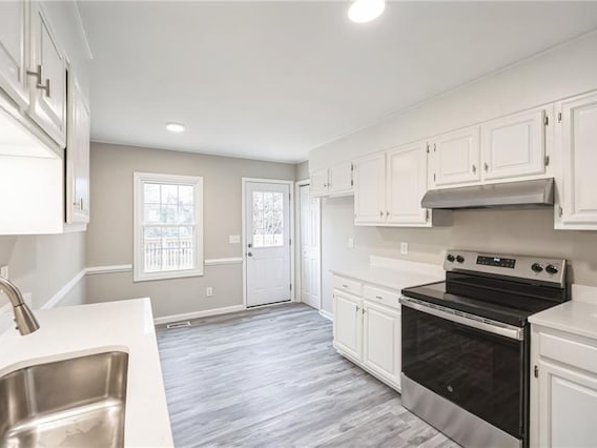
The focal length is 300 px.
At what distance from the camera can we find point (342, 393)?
2.49 m

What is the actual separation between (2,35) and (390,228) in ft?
10.2

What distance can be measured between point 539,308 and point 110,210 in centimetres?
443

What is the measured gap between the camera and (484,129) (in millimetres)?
2224

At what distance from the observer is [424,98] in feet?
8.43

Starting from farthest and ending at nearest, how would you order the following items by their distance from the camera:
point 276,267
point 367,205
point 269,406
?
1. point 276,267
2. point 367,205
3. point 269,406

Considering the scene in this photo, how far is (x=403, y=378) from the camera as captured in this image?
7.68 ft

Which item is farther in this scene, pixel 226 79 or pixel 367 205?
pixel 367 205

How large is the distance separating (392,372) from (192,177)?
3545 millimetres

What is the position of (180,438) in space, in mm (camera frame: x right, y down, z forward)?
(-803, 1444, 1959)

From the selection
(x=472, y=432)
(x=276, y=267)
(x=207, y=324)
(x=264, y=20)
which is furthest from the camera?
(x=276, y=267)

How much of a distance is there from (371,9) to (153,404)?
1.87 metres

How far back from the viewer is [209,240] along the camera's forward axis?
176 inches

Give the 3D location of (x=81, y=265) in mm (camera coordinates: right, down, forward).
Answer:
(-2612, 500, 3422)

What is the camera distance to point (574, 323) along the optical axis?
1571 millimetres

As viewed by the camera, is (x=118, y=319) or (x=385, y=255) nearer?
(x=118, y=319)

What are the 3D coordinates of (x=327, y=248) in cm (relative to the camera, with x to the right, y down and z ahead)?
(41, 36, 438)

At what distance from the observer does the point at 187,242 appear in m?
4.36

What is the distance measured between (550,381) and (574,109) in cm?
152

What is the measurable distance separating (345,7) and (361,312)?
232 centimetres

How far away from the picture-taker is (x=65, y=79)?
47.8 inches

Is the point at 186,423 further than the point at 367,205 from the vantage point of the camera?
No

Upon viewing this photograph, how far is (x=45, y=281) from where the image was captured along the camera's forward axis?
81.8 inches
